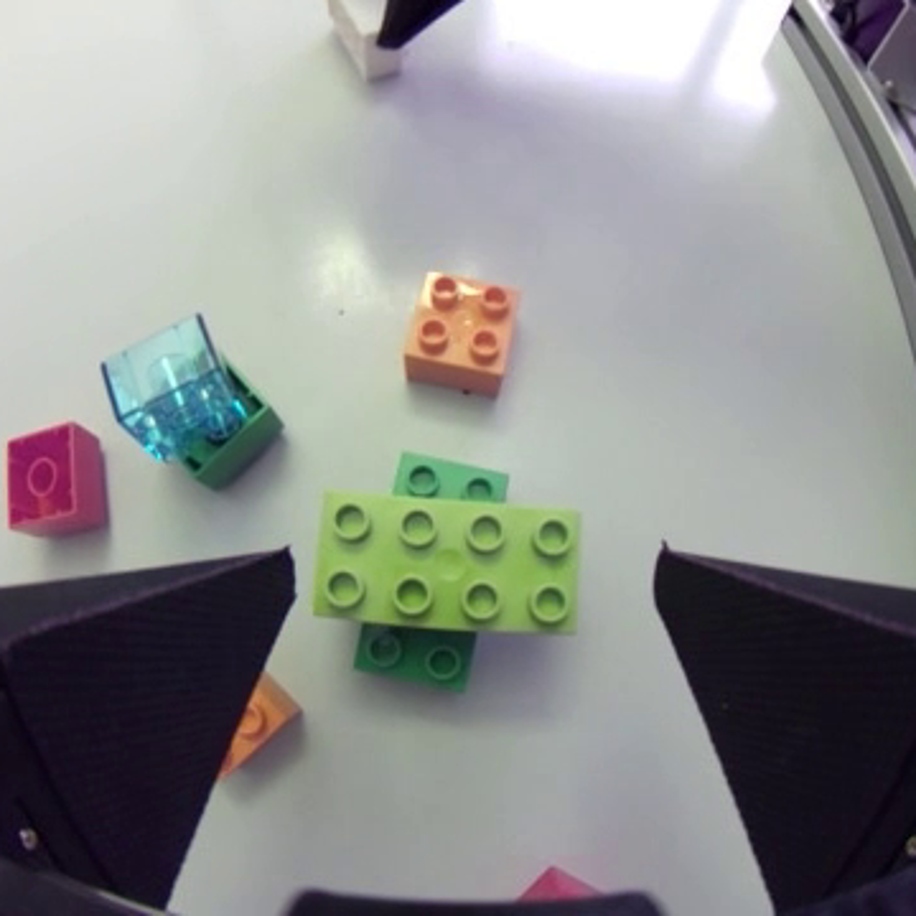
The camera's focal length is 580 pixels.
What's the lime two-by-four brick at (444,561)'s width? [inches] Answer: Around 1.2 inches across.
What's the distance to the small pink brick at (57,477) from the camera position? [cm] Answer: 15.2 centimetres, roughly.
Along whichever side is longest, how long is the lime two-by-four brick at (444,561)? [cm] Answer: Estimated 6.2 centimetres.
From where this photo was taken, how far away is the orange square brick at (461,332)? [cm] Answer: Somewhere near 17.6 centimetres.
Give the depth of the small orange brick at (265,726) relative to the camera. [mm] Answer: Approximately 135 millimetres.
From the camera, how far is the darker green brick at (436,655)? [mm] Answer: Estimated at 146 millimetres.
